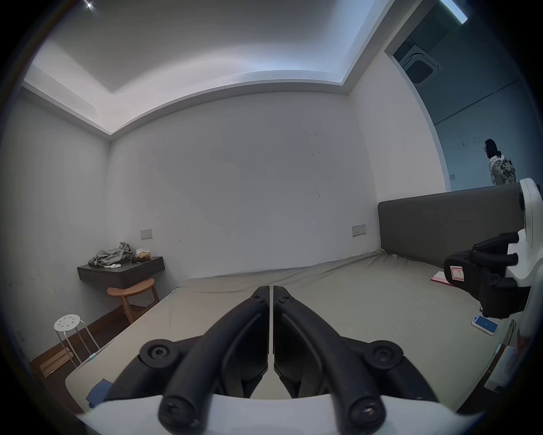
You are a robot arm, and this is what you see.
1. Depth to the point at 265,79, please. Write numbers in words.
Four feet
2. depth of the point at 392,195
Write numbers in words.
Four feet
3. How much distance separates the camera from the point at 344,252? Write numbers in words.
Five feet
4. Camera-to-point at 389,111 range? Write numbers in words.
Three feet
5. how far away is the point at 226,238 from the camera in this shot
Write numbers in words.
Five feet
